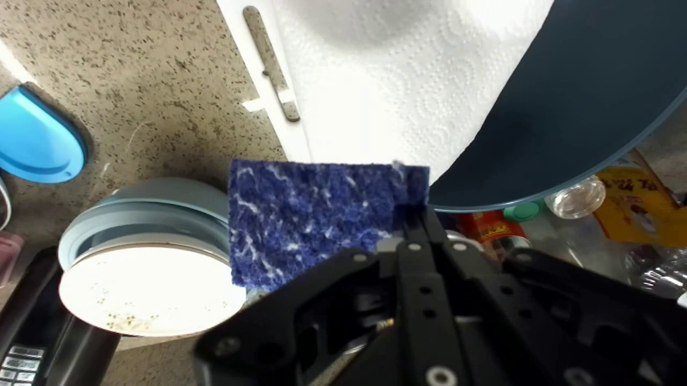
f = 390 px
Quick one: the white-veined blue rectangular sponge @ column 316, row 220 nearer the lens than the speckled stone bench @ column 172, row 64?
Yes
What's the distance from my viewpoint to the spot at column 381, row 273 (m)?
0.123
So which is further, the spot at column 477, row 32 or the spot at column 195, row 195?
spot at column 195, row 195
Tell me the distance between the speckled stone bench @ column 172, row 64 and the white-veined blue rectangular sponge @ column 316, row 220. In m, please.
0.311
